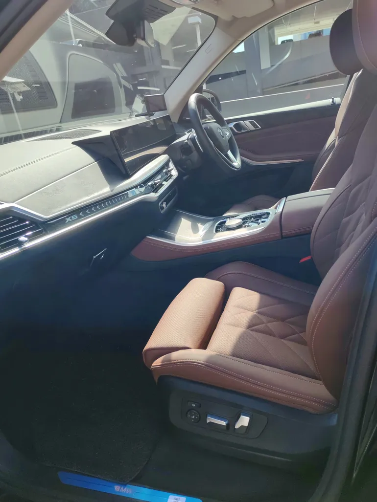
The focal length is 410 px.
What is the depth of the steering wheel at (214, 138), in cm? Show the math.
Endpoints: (194, 93), (229, 173)
Physical size ~ 37.9 cm
Size in pixels = sqrt((229 - 194)**2 + (173 - 93)**2) = 87 px
Depth = focal length * physical size / size in pixels = 410 * 37.9 / 87 = 178.6 cm
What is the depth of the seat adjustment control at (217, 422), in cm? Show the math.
Endpoints: (206, 419), (229, 425)
Physical size ~ 5.6 cm
Size in pixels = sqrt((229 - 206)**2 + (425 - 419)**2) = 24 px
Depth = focal length * physical size / size in pixels = 410 * 5.6 / 24 = 95.7 cm
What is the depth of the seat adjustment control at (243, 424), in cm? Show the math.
Endpoints: (246, 413), (238, 433)
Physical size ~ 5.0 cm
Size in pixels = sqrt((246 - 238)**2 + (433 - 413)**2) = 22 px
Depth = focal length * physical size / size in pixels = 410 * 5.0 / 22 = 93.2 cm
